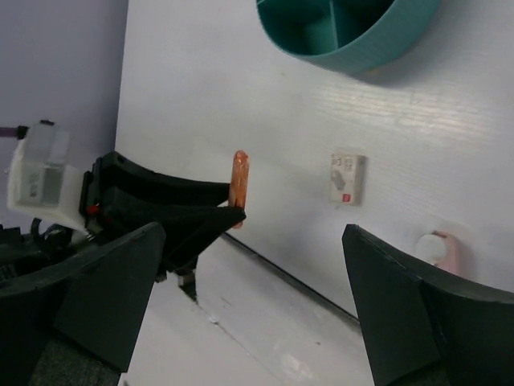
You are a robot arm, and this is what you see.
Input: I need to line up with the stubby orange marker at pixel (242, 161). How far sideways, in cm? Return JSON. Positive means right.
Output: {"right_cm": -1.3}
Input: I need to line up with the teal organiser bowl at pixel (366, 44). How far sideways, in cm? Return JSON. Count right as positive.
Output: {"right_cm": 8.4}
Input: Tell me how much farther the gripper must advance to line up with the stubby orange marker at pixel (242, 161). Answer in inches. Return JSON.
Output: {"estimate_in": 4.2}
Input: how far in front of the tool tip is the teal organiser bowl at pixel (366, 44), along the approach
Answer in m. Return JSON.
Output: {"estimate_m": 0.161}
